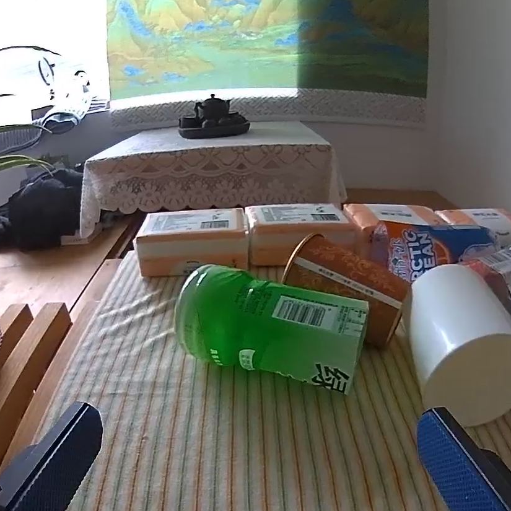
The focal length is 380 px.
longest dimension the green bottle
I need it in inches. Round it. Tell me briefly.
My estimate is 5 inches.
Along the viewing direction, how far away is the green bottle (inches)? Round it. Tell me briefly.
9 inches, roughly.
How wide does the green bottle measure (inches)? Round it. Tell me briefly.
2 inches
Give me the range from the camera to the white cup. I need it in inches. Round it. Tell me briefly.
Roughly 7 inches.
